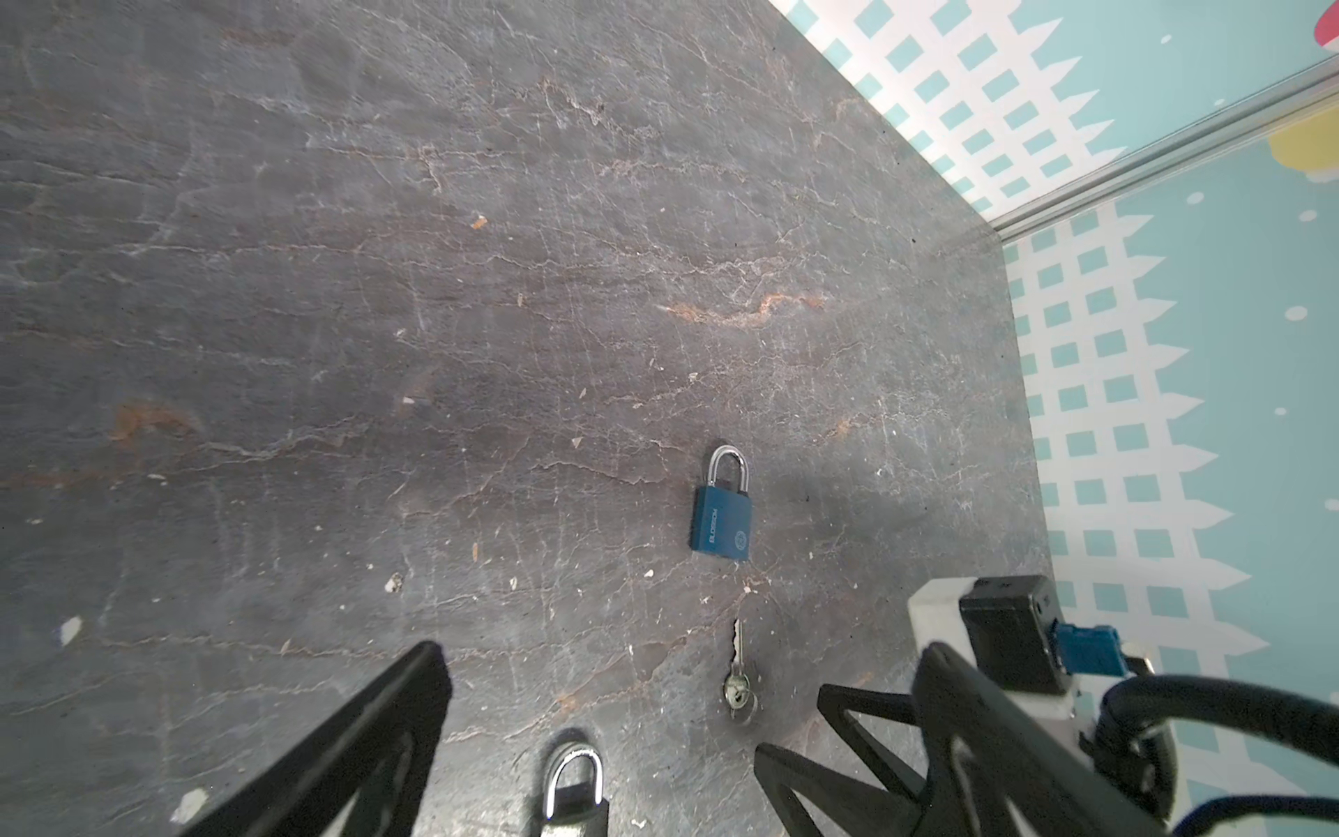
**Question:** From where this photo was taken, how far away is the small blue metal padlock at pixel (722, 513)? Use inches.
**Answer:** The depth is 10.6 in.

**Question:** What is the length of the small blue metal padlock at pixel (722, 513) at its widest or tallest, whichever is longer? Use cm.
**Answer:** I'd put the small blue metal padlock at pixel (722, 513) at 6.6 cm.

